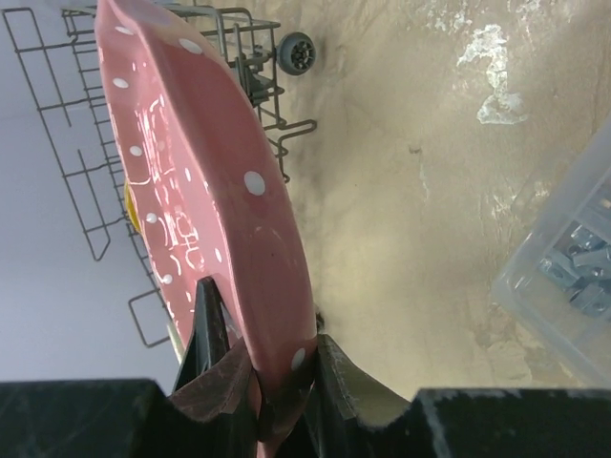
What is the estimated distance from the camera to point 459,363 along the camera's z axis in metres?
0.342

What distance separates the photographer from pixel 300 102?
17.07 inches

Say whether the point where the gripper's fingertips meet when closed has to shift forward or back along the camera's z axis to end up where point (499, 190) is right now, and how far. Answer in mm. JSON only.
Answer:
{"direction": "forward", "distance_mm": 117}

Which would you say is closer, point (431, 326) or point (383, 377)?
point (431, 326)

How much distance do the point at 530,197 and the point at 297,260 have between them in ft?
0.632

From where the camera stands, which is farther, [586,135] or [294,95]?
[294,95]

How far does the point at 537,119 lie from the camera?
22.9 centimetres

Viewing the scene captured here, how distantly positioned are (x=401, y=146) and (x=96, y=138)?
0.788 metres

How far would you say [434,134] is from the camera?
0.295 m

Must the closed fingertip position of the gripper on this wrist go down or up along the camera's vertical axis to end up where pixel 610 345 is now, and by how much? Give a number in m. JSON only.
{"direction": "down", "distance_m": 0.026}

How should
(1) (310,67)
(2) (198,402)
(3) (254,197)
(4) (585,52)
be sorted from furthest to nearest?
(1) (310,67) → (4) (585,52) → (3) (254,197) → (2) (198,402)

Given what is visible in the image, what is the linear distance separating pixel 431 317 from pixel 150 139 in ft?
0.864

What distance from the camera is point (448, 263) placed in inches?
12.61

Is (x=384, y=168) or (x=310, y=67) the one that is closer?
(x=384, y=168)

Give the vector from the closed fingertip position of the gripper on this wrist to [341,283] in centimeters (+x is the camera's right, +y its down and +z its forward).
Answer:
(4.6, 2.5, 32.9)

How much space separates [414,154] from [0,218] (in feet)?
2.708

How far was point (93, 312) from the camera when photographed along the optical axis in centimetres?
81.1

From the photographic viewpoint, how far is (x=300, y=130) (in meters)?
0.450

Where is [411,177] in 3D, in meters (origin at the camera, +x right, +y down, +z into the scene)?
(0.083, -0.040, 0.326)

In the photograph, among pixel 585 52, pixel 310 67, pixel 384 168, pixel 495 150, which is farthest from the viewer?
pixel 310 67

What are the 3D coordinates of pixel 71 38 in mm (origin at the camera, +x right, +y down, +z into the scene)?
(-386, -313, 669)

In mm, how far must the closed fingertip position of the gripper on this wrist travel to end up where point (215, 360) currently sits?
50

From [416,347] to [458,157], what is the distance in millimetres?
190

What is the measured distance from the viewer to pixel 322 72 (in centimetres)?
38.7

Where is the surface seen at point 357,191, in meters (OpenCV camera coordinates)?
(0.049, -0.036, 0.394)

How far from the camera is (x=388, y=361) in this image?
436mm

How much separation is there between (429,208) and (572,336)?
0.414 ft
